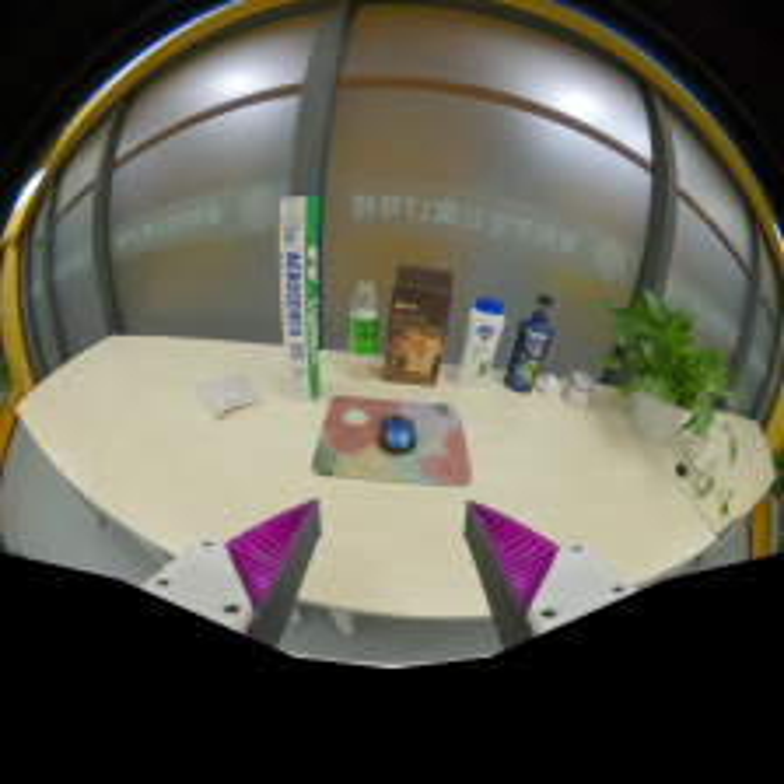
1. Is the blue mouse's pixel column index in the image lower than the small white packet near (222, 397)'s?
no
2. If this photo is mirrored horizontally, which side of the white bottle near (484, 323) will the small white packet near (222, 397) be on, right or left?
right
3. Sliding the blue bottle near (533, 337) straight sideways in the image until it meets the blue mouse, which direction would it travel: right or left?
left
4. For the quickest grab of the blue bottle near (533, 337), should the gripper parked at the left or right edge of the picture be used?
right
